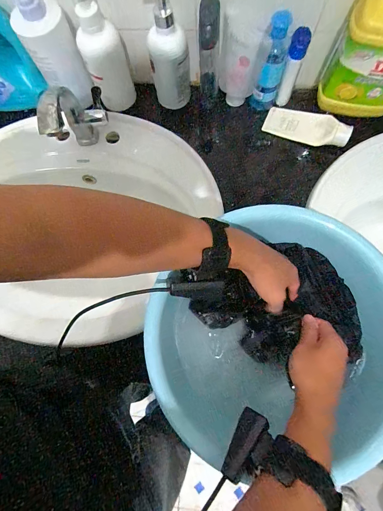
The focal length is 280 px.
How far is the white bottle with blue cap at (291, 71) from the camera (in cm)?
49.9
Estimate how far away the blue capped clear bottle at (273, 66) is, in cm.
48.1
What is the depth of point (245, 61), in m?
0.47
